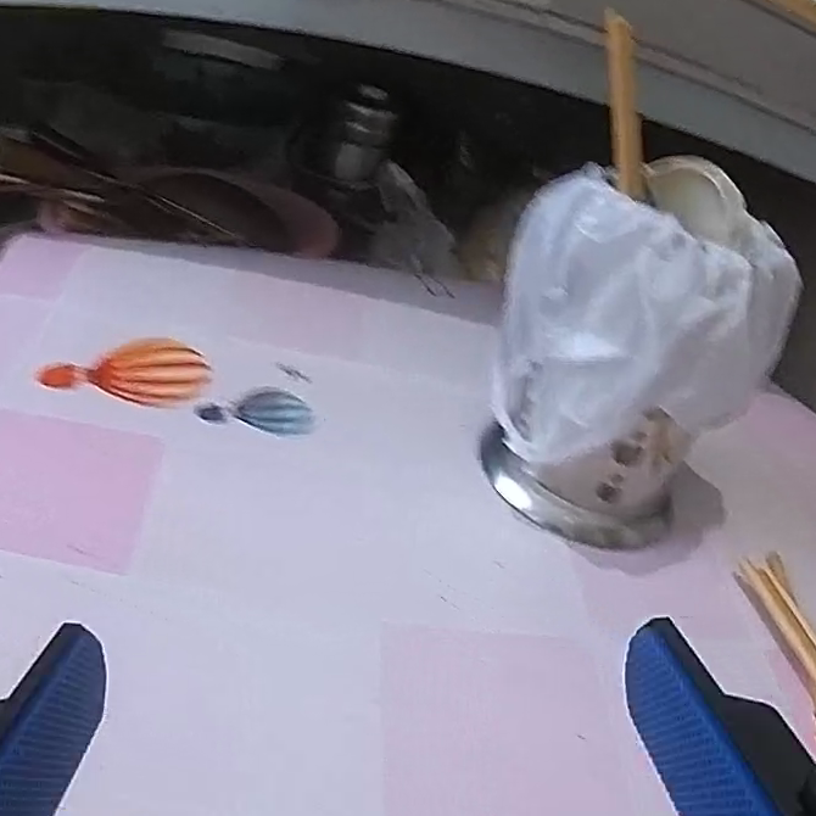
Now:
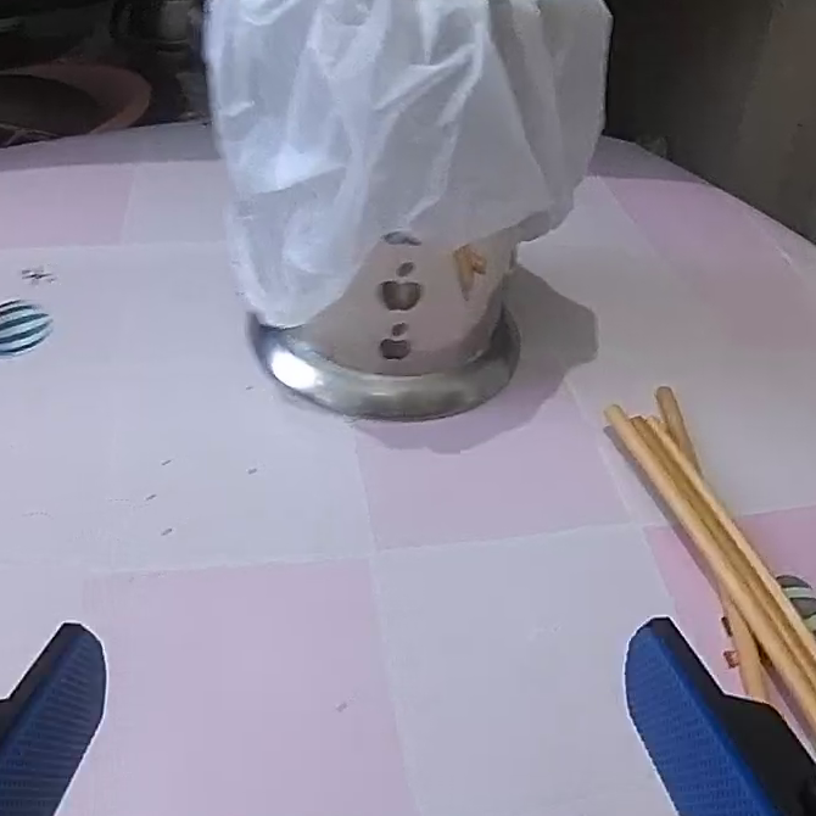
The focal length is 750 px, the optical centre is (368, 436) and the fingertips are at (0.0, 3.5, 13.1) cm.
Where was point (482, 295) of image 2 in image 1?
[672, 464]
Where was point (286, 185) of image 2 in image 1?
[579, 358]
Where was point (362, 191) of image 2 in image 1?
[645, 378]
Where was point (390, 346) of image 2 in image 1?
[607, 490]
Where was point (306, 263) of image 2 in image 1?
[578, 418]
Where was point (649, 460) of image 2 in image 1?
[770, 601]
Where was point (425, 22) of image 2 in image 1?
[711, 271]
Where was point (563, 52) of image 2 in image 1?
[774, 305]
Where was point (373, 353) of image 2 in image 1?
[593, 493]
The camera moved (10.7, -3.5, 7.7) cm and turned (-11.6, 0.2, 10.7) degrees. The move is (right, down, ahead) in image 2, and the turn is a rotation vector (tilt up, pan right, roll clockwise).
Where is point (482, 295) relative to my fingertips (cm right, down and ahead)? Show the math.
Same point in image 1: (672, 464)
Lens distortion: too large to triangulate
Depth ≈ 28.5 cm
Right of the camera ≈ 4.4 cm
Down from the camera ≈ -5.5 cm
Offset = (right, down, depth) - fingertips = (4.4, -5.5, 28.5) - (0.0, 3.5, 13.1) = (4.4, -9.0, 15.4) cm
Between the fingers? no
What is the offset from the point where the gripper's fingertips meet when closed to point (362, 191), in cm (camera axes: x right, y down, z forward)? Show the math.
Same point in image 1: (645, 378)
Lens distortion: too large to triangulate
Depth ≈ 20.9 cm
Right of the camera ≈ -0.2 cm
Down from the camera ≈ -7.1 cm
Offset = (right, down, depth) - fingertips = (-0.2, -7.1, 20.9) - (0.0, 3.5, 13.1) = (-0.2, -10.6, 7.8) cm
Between the fingers? no
